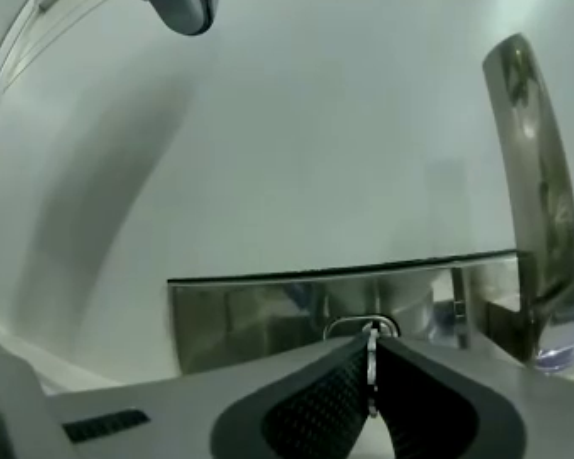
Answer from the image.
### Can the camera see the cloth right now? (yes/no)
No

### Find the lock plate and give the pixel. Don't guess: give "NOT_FOUND" if it isn't shown.
(256, 317)

### Depth estimate for the lever handle, please. [meters] No need to be exact. Number only. Don't guess: give "NOT_FOUND" if it isn't shown.
0.06

